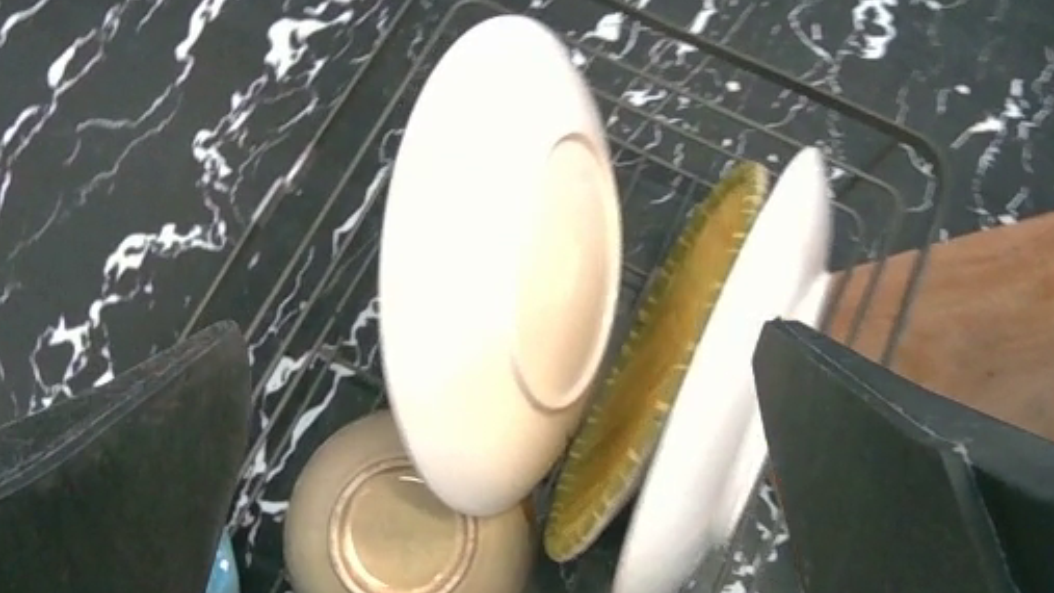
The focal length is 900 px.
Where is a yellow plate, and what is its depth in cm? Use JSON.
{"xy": [672, 306], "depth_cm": 41.4}
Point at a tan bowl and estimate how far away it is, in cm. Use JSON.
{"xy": [408, 571], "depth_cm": 35.2}
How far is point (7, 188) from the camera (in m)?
0.491
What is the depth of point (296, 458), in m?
0.448
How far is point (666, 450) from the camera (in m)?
0.269
